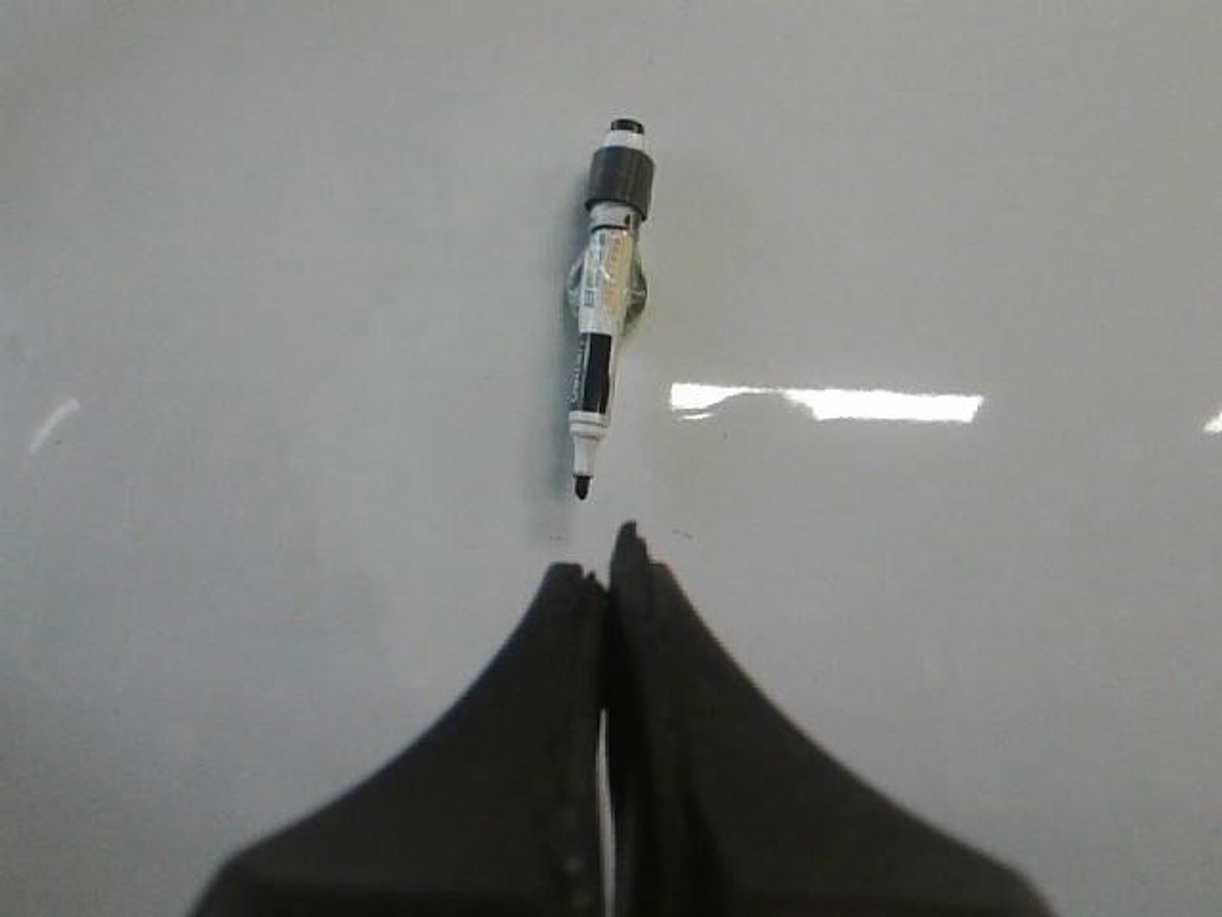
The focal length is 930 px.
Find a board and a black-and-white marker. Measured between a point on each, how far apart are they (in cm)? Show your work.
Board: pixel (231, 287), depth ≈ 36.0 cm
Black-and-white marker: pixel (606, 308), depth ≈ 33.4 cm
Difference in the image plane ≈ 14.3 cm
Depth difference = 36.0 - 33.4 = 2.6 cm
Distance = sqrt(difference in the image plane^2 + depth difference^2) = sqrt(14.3^2 + 2.6^2) = 14.5 cm
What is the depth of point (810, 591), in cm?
35.5
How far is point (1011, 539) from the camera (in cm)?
35.6
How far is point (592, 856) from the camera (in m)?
0.064
